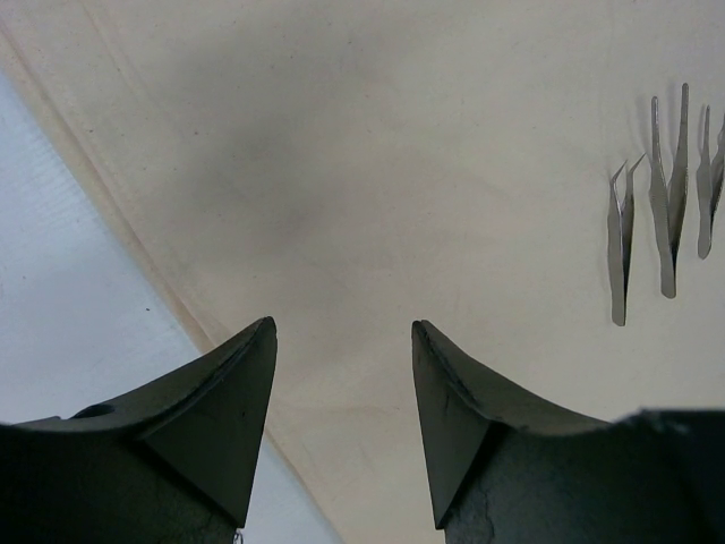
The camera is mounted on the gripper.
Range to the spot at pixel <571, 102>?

It's about 9.4 inches away.

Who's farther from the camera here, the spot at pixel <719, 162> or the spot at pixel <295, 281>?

The spot at pixel <719, 162> sits farther back.

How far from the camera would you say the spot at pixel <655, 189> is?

10.7 inches, roughly.

